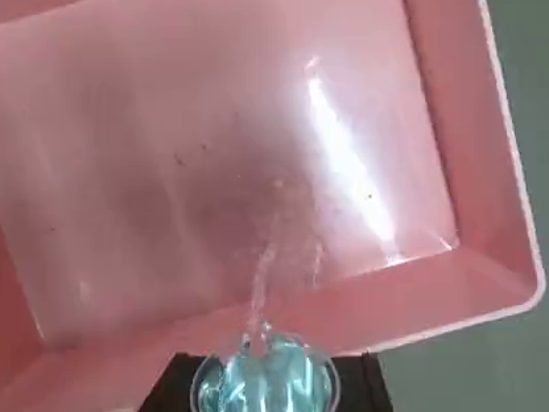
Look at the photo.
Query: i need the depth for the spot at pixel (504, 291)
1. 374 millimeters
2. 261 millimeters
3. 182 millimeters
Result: 2. 261 millimeters
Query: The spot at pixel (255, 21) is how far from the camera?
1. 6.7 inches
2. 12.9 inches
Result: 2. 12.9 inches
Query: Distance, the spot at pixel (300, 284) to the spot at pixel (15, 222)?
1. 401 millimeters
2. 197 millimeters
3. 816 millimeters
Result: 2. 197 millimeters
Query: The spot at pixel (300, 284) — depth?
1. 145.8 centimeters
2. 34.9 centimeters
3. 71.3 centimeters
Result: 2. 34.9 centimeters
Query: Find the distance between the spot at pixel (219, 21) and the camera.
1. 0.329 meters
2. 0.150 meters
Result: 1. 0.329 meters
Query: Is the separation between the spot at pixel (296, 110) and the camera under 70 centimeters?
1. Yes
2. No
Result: 1. Yes
